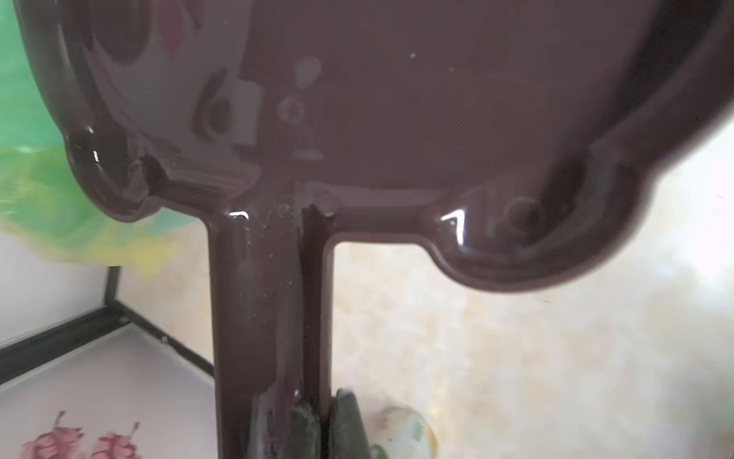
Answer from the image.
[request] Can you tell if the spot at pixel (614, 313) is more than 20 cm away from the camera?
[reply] Yes
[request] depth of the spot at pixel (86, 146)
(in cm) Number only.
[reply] 10.4
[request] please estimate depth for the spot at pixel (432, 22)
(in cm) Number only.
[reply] 8.1
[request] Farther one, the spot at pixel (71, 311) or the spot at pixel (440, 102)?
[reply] spot at pixel (71, 311)
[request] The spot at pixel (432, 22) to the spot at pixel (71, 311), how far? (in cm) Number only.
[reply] 67.8
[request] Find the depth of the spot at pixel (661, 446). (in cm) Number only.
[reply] 39.6
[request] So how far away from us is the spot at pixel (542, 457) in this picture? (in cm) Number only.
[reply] 42.9
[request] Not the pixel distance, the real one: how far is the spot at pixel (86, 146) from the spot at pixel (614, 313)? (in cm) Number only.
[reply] 41.9
